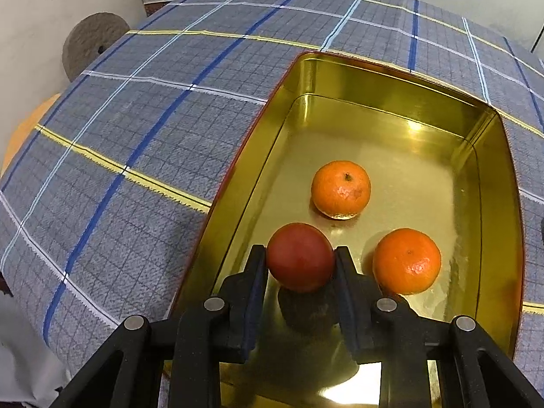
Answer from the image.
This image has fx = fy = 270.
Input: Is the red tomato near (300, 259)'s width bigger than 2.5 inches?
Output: No
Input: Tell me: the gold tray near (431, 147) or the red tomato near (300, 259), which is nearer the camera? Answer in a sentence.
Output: Out of the gold tray near (431, 147) and the red tomato near (300, 259), closest to the camera is the red tomato.
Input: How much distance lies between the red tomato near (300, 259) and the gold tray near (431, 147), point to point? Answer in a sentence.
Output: The distance separating the red tomato near (300, 259) and the gold tray near (431, 147) is roughly 17.0 centimetres.
